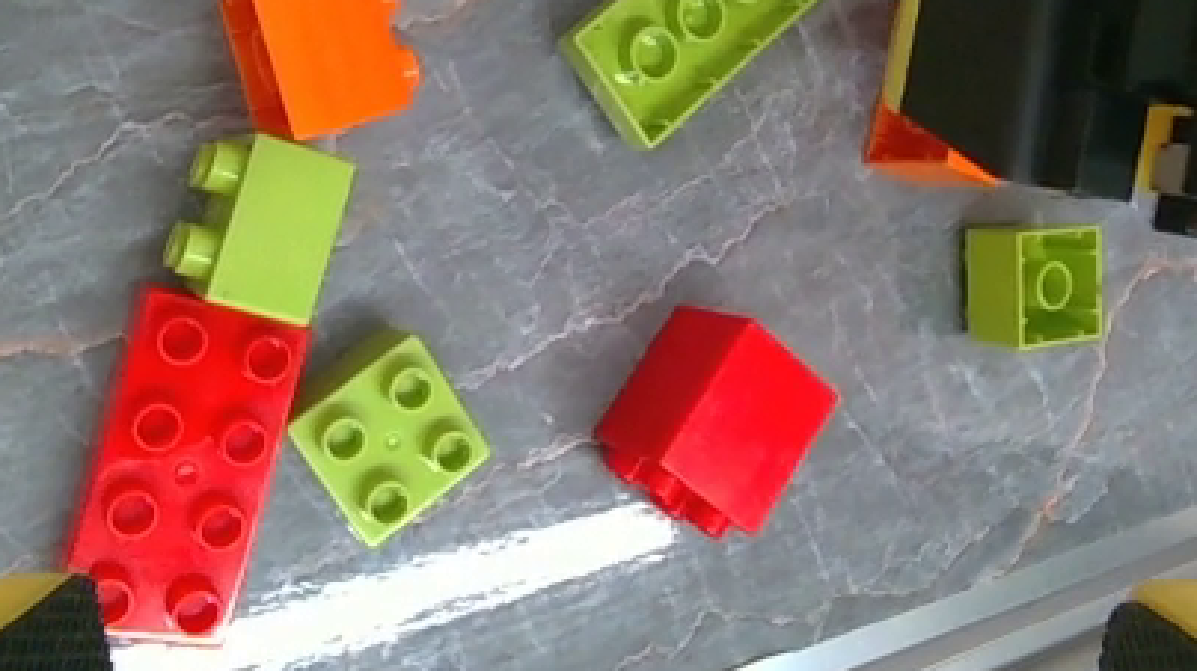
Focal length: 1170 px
[request] Suppose the square green brick at 387,437 is pushed on its left side, camera view. Does it slide toward the red lego at 711,423?
[reply] yes
[request] If this picture were projected onto a screen, which side would the square green brick at 387,437 be on for the audience in front: right or left?
[reply] left
